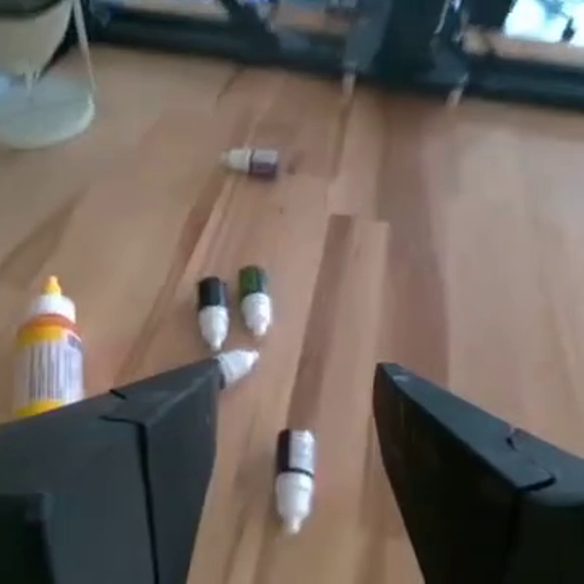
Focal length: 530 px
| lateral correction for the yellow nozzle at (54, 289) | left |
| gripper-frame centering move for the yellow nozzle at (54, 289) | 130 millimetres left, 53 millimetres down |
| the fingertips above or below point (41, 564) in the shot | above |
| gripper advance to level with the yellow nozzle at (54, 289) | 198 millimetres |
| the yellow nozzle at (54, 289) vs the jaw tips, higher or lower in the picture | higher |
